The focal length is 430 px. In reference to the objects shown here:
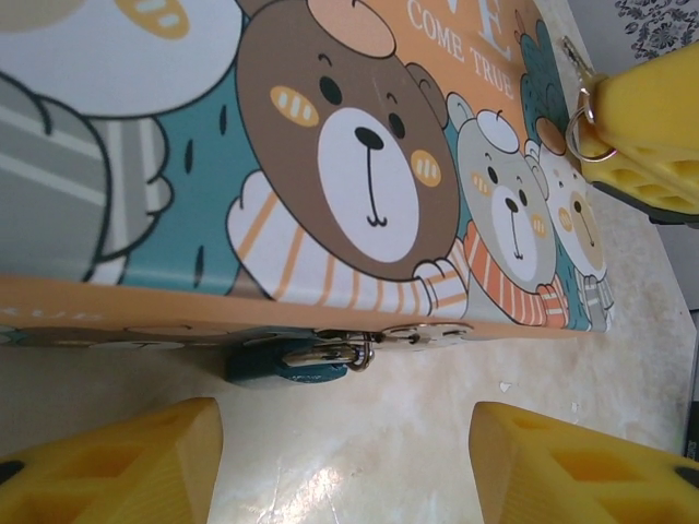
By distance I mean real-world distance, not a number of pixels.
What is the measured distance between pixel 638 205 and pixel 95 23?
0.171 metres

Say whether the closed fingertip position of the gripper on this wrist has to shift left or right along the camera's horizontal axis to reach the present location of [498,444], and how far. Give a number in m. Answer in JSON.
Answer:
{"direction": "right", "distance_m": 0.028}

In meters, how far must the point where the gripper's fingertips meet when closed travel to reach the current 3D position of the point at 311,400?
0.048

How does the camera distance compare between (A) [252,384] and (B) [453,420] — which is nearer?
(A) [252,384]

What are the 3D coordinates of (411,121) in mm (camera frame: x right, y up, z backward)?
(13, 28, -82)

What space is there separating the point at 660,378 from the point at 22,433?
484 mm

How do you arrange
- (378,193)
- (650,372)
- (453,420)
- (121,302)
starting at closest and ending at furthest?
(121,302) < (378,193) < (453,420) < (650,372)

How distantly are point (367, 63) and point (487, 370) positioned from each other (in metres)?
0.173

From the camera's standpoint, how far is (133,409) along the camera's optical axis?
0.104 metres

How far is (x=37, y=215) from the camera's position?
37mm

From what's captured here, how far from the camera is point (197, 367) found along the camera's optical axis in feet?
0.385

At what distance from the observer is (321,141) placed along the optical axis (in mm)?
64

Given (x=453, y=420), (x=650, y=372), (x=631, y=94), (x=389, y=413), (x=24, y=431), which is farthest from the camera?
(x=650, y=372)

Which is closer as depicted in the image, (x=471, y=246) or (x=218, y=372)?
(x=471, y=246)

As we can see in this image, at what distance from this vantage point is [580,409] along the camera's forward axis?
10.57 inches

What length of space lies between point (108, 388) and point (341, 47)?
9.2 cm

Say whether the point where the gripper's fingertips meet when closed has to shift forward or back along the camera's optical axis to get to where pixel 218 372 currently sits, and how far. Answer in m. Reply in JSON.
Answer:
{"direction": "forward", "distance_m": 0.028}

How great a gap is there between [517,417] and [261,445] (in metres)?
0.074

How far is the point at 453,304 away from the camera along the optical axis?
7.6 centimetres

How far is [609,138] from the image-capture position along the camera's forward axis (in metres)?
0.116

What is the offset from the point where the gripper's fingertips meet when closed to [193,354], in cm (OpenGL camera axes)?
(-4.2, 1.0, -2.4)

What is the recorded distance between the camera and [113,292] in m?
0.043

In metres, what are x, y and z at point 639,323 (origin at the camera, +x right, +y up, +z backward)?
(0.279, -0.055, -0.400)

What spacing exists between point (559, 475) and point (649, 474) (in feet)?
0.044

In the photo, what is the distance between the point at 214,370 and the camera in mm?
120

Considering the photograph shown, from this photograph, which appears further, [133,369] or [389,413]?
[389,413]

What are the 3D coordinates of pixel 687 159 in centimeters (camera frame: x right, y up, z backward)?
(9.0, 2.8, -11.1)
